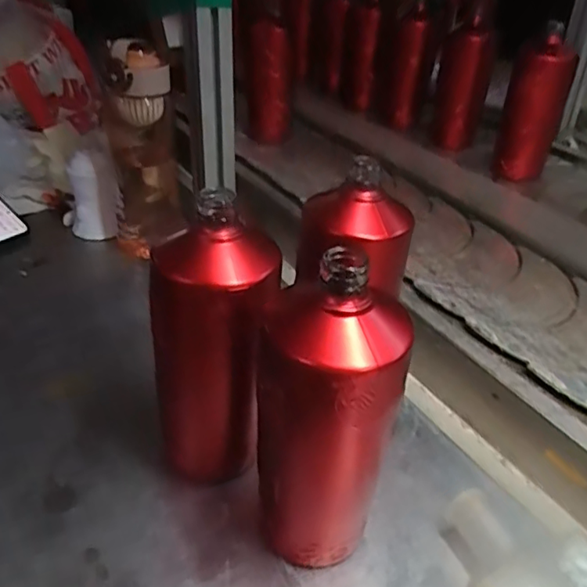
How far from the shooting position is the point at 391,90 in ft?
3.922

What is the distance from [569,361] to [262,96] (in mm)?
728

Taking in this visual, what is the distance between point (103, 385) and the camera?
19.29 inches

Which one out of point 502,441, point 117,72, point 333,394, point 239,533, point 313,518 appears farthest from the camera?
point 117,72

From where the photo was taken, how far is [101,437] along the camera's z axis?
444mm

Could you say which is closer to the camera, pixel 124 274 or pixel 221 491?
pixel 221 491

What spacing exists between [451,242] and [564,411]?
0.310 metres

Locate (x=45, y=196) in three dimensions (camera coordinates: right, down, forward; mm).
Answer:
(-311, -122, 731)

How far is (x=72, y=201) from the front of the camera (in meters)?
0.718

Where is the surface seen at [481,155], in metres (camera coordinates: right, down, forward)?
(0.331, -0.243, 1.022)

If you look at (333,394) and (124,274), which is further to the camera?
(124,274)

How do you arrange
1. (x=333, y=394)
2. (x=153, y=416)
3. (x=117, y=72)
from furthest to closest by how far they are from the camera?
(x=117, y=72) > (x=153, y=416) > (x=333, y=394)

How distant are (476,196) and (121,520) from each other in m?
0.687

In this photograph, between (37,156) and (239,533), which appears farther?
(37,156)

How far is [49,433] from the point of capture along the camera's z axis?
1.466 feet

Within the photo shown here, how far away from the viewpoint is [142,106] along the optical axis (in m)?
0.605

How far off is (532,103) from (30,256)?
0.717 metres

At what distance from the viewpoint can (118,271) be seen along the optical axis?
0.624 metres

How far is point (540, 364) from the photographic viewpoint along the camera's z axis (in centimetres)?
52.4

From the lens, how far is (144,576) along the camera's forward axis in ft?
1.200

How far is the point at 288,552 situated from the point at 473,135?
87.2cm

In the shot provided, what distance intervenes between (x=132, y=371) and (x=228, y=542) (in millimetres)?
173

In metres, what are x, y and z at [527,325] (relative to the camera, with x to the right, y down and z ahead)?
(0.238, 0.033, 0.592)
